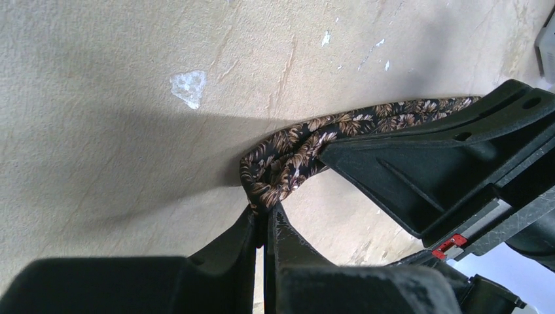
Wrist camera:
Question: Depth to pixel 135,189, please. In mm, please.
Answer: approx. 127 mm

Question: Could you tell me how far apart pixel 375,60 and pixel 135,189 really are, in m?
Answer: approx. 0.172 m

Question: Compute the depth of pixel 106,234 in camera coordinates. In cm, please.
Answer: approx. 12.8 cm

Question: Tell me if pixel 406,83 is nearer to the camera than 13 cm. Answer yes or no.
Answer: no

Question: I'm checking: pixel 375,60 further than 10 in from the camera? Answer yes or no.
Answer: no

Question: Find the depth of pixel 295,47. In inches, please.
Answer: approx. 5.9 in

